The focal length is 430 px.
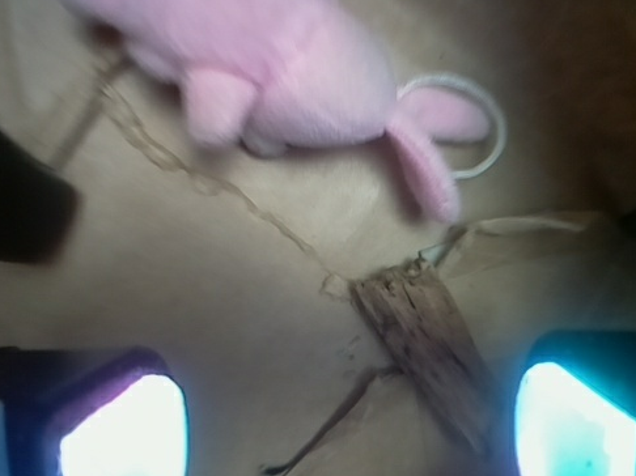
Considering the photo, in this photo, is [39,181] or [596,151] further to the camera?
[596,151]

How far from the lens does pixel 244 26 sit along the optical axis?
8.1 cm

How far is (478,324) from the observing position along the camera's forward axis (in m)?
0.130

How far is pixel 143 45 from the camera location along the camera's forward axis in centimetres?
8.5

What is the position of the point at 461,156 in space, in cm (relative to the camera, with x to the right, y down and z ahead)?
(4.2, -2.4, 12.4)

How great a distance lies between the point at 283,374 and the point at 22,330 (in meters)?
0.070

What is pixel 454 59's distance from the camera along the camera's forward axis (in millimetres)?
123

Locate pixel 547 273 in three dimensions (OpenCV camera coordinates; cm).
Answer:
(7.1, 1.1, 13.1)

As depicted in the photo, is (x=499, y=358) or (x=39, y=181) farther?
(x=499, y=358)

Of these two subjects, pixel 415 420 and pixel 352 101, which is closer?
pixel 352 101

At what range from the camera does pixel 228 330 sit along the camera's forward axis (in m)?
0.122

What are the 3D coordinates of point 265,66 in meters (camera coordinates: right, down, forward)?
(-0.011, -0.034, 0.085)

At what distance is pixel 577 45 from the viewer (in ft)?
0.362

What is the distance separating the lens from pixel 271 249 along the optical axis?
4.82 inches

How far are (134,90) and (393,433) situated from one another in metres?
0.122

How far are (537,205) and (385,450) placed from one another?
0.088m

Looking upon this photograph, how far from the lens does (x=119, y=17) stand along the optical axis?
0.278 ft

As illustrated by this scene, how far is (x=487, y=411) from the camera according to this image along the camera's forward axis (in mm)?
117

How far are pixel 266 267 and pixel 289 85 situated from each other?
5.4 centimetres

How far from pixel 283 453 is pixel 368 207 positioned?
0.249ft

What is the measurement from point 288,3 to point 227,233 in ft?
0.202
